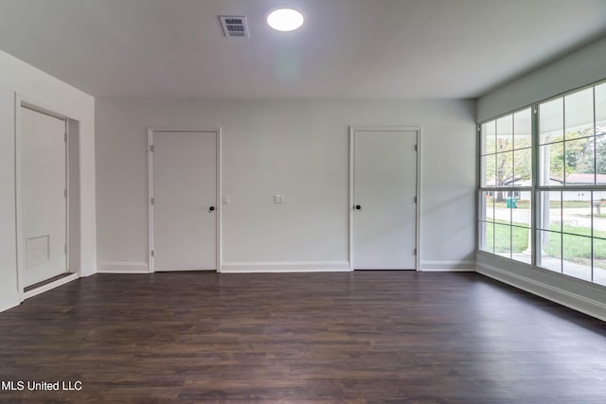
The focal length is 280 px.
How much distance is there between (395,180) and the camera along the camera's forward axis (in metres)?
4.08

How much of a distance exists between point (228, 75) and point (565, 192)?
3.81 m

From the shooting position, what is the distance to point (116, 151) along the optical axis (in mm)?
3947

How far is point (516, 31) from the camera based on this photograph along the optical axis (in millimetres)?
2301

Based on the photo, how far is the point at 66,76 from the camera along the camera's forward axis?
3193 millimetres

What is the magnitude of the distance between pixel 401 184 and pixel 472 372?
106 inches

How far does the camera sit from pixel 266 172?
13.2 feet

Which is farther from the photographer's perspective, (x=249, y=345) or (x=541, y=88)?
(x=541, y=88)

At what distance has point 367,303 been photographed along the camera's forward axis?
9.41 feet

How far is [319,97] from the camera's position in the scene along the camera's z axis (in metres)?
3.96

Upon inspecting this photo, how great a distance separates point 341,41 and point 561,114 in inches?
97.2

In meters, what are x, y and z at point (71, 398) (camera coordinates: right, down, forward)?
(-1.28, 1.09, 1.54)

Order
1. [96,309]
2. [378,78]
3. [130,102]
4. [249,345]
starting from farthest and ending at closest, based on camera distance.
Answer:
[130,102]
[378,78]
[96,309]
[249,345]

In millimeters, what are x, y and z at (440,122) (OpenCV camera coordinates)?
(2017, -1165, 4070)

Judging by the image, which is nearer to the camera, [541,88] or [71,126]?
[541,88]

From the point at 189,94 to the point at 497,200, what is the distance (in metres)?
4.41

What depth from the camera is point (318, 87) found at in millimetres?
3539

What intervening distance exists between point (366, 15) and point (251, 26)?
2.96 ft

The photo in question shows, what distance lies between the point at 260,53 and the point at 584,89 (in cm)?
312

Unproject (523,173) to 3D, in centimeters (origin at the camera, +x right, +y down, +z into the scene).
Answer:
(269, -35, 339)

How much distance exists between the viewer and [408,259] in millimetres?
4094

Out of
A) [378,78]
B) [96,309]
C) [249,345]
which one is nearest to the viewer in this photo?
[249,345]

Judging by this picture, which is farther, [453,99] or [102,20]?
[453,99]
